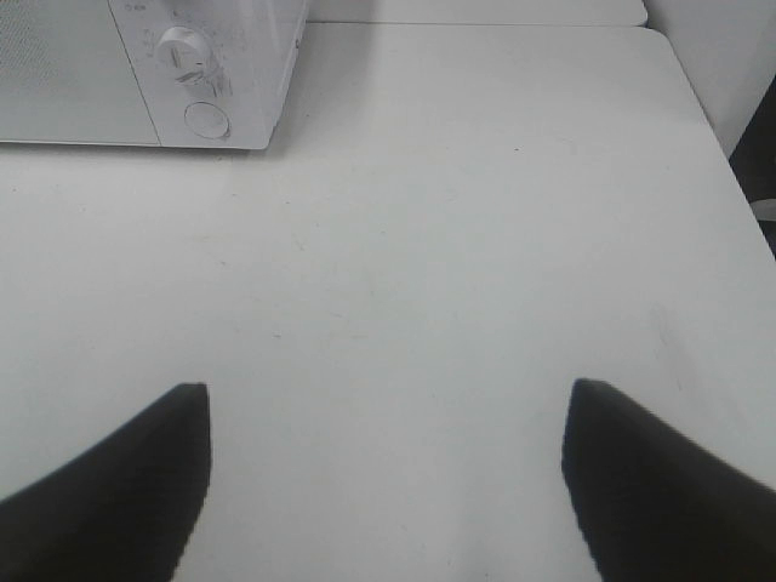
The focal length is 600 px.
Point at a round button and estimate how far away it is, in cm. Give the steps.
Position in the image: (206, 118)
Edge pixels: (184, 120), (228, 120)
Apparent size = 228 - 184 = 44 px
Real size: about 3.6 cm
Depth = focal length * real size / apparent size = 600 * 3.6 / 44 = 49.1 cm
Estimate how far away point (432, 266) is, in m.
0.456
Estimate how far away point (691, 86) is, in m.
0.614
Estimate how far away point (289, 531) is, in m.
0.332
